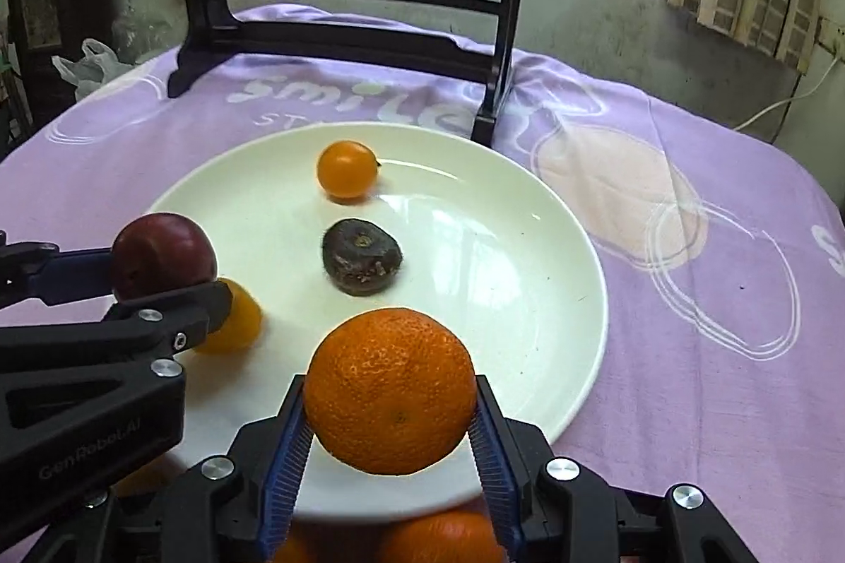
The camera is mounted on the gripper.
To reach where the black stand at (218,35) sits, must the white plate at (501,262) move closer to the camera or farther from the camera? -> farther
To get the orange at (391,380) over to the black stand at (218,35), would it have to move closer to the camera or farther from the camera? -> farther
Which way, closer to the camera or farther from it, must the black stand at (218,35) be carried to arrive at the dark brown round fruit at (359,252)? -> closer
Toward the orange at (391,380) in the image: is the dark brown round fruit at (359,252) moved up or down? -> down
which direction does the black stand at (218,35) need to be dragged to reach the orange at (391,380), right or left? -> right
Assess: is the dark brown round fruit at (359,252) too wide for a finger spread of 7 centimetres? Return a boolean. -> False
